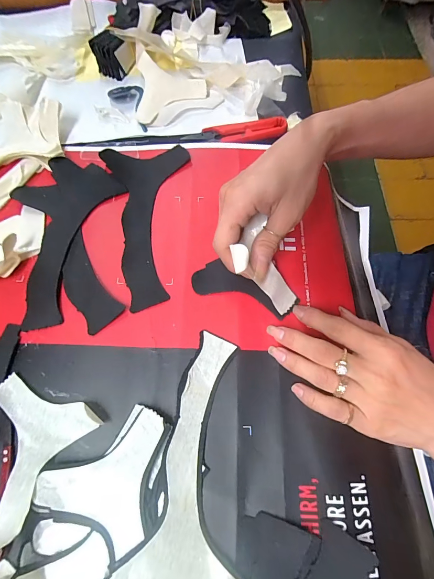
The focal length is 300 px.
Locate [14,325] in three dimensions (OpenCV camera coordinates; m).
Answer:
(-0.178, 0.032, 0.265)

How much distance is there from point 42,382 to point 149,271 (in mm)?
128

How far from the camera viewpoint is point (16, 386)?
9.50 inches

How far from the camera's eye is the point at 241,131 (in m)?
0.34

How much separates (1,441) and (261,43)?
54.8 centimetres

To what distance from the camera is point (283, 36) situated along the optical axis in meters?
0.43

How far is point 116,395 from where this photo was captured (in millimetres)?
247

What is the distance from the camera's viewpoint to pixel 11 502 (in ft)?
0.65

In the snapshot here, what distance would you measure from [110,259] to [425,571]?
1.222 feet

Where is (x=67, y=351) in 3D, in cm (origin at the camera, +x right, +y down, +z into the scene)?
(-12.6, 5.3, 25.5)

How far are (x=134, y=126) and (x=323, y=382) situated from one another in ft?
1.13

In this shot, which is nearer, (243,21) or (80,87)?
(80,87)

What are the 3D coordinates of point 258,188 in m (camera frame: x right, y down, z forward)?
(0.031, -0.076, 0.227)

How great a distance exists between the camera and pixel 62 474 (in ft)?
0.69

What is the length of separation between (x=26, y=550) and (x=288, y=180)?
0.32m

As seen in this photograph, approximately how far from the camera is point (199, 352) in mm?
255

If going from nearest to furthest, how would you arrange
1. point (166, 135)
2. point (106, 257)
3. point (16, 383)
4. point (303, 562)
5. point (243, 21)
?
point (303, 562) → point (16, 383) → point (106, 257) → point (166, 135) → point (243, 21)

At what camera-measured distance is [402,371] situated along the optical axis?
0.700 feet

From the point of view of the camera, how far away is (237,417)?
23.7 centimetres

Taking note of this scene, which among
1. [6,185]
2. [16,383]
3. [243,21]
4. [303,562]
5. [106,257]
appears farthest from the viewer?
[243,21]

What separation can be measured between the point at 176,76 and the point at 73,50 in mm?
141

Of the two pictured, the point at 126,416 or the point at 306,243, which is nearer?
the point at 126,416
